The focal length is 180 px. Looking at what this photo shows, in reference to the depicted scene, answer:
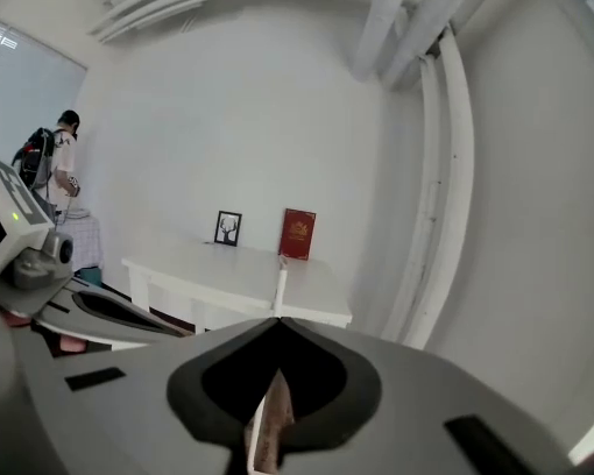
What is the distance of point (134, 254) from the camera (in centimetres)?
108.7

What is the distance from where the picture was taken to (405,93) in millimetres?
886

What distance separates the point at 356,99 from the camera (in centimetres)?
91.0

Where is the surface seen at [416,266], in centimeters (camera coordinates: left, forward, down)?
(-50.8, 67.6, 12.1)

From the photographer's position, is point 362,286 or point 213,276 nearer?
point 213,276

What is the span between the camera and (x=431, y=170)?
0.629 m

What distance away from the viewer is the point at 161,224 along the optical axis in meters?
1.045

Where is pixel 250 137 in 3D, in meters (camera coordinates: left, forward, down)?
(0.273, 0.960, -0.608)

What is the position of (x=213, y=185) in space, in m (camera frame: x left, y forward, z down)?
(0.519, 1.004, -0.326)

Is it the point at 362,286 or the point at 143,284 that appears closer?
the point at 143,284

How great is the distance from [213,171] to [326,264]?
0.894m

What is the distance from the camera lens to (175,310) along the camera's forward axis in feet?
3.631

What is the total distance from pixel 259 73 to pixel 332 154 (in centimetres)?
75.6

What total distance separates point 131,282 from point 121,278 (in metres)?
1.136

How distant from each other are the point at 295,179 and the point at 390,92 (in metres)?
0.890

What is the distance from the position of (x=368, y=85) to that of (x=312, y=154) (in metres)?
0.632

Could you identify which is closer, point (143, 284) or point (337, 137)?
point (143, 284)

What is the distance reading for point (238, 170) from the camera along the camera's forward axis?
98.9 cm

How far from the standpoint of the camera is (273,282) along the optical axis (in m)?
0.596

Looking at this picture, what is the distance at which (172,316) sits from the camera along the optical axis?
111.5cm

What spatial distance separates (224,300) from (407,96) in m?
1.539
